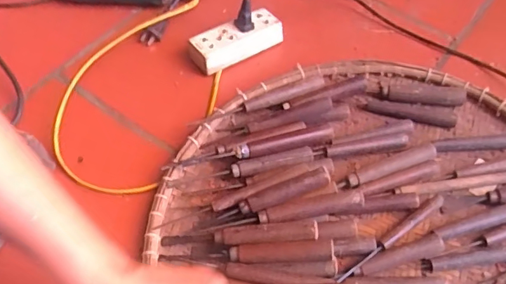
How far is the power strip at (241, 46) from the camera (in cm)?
63.7
